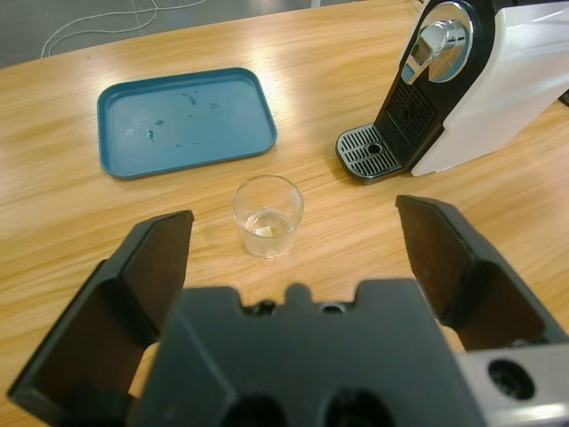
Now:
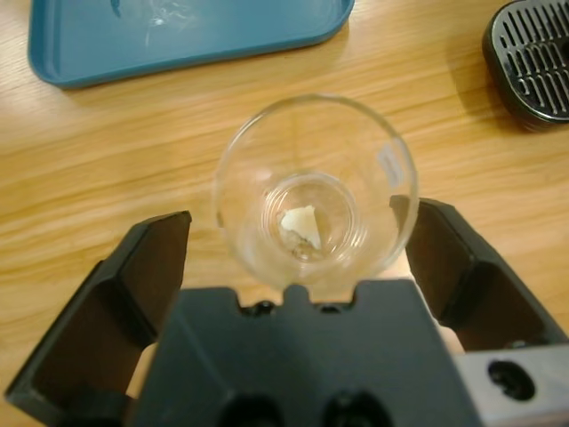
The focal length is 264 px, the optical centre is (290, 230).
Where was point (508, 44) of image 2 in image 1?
[344, 149]
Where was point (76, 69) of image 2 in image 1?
[130, 169]
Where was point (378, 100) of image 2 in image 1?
[294, 176]
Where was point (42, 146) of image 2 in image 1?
[109, 210]
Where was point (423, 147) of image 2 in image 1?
[318, 195]
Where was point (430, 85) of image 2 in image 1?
[317, 168]
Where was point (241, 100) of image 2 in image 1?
[226, 180]
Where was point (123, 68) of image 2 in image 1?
[162, 168]
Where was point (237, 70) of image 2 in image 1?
[223, 167]
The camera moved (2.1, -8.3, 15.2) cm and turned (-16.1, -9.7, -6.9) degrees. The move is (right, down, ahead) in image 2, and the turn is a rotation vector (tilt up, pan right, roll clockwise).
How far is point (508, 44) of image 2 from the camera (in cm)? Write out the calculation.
Match in image 1: (344, 149)
Lens distortion: too large to triangulate
Depth by eye ≈ 15.5 cm
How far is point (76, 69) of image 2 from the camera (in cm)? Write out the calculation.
Match in image 1: (130, 169)
Lens distortion: small
Corrected for the turn = (130, 169) rotated by (16.1, 9.7, 6.9) degrees = (184, 75)
Disparity in x = 184 - 76 = 108 px
Pixels from centre = 184 - 290 = -106 px
Depth = (focal length · move right - pixels from centre · move ahead) / disparity = (264 · 2.1 - (-106) · 15.2) / 108 = (554.4 - (-1611.2)) / 108 = 2165.6 / 108 = 20.1 cm
